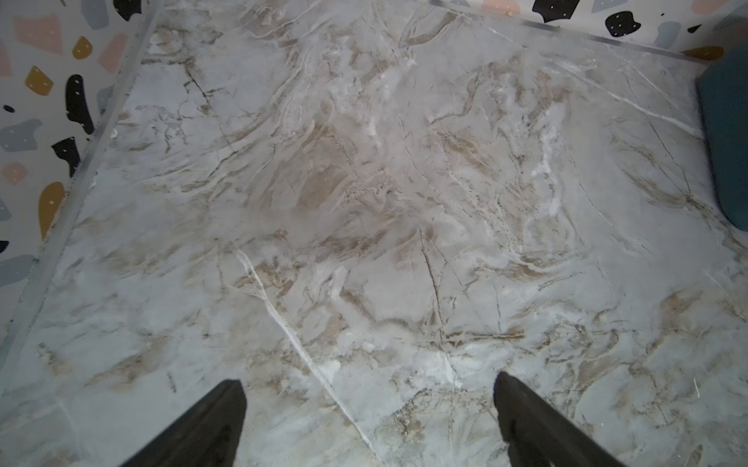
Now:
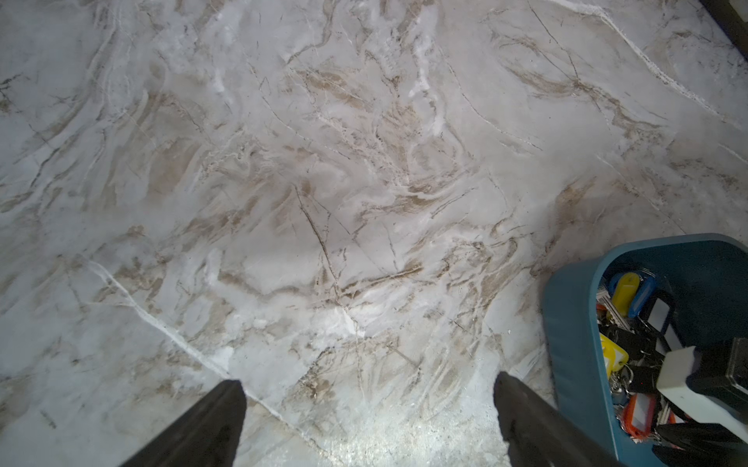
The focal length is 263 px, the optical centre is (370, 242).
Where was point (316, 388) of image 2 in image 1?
[407, 426]
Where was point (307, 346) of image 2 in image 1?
[407, 381]
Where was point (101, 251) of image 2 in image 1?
[250, 244]
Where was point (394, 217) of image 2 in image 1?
[504, 280]
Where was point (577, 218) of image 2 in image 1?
[681, 328]
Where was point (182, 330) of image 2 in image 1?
[300, 333]
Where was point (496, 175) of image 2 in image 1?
[604, 266]
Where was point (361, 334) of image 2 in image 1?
[458, 385]
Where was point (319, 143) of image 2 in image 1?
[446, 196]
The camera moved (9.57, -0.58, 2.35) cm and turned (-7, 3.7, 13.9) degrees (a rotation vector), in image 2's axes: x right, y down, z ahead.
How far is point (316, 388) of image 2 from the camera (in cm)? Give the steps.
In image 1: (407, 426)
Lens distortion: small, but non-square pixels can throw off triangulation
Estimated depth ≈ 22.4 cm
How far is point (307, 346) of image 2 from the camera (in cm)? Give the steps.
In image 1: (407, 381)
Lens distortion: small, but non-square pixels can throw off triangulation
Estimated depth ≈ 22.8 cm
